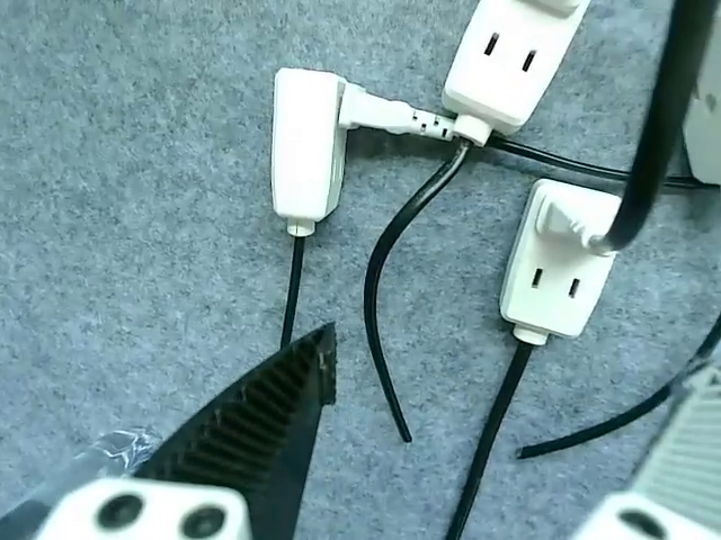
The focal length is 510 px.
Question: Actual length of the plug at (563, 214), please. Use cm. Tell me briefly.
Answer: 5.4 cm or so.

Question: Give your best guess for how wide the plug at (563, 214) is. Use cm. Tell me briefly.
Answer: Roughly 3.0 cm.

